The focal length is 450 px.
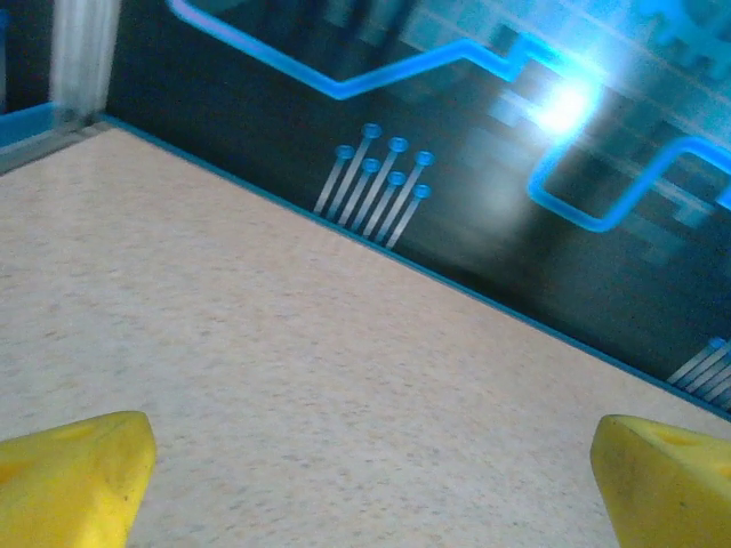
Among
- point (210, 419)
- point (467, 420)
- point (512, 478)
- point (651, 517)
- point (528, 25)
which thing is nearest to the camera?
point (651, 517)

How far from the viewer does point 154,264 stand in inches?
15.26

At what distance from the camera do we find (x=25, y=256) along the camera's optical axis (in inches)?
13.18

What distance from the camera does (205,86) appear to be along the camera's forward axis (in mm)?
539

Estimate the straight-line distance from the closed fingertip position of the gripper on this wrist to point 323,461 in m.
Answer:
0.244

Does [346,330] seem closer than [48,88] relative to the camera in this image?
Yes

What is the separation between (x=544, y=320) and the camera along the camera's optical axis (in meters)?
0.662

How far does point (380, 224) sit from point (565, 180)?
0.241 meters

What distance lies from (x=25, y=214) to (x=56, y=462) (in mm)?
386

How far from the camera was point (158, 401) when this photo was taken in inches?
11.57

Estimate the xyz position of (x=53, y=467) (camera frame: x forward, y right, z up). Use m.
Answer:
(0.069, -0.049, -0.030)

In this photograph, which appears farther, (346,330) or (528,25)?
(528,25)

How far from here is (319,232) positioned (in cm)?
55.8

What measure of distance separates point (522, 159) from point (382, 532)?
44.2 cm

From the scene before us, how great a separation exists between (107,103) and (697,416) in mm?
915

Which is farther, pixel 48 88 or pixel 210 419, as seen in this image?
pixel 48 88

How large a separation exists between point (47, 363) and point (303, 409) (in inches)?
6.79

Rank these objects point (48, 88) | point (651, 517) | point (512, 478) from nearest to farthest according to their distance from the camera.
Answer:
1. point (651, 517)
2. point (512, 478)
3. point (48, 88)

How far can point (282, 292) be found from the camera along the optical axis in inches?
17.16

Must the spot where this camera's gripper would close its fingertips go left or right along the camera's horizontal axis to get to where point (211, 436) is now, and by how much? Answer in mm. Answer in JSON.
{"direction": "left", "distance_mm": 102}

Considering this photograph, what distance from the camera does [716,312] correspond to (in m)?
0.625

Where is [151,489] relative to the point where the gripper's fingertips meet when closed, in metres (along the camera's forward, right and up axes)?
(0.159, -0.124, -0.089)

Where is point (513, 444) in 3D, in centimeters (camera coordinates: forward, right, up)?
(41.5, 13.9, -16.1)

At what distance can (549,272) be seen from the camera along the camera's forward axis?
0.621m

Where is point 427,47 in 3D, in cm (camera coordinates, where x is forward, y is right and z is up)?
(49.3, 7.0, 25.2)

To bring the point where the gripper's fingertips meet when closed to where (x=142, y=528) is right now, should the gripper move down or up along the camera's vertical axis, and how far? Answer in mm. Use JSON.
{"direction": "down", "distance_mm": 102}

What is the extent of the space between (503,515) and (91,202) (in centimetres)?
45.1
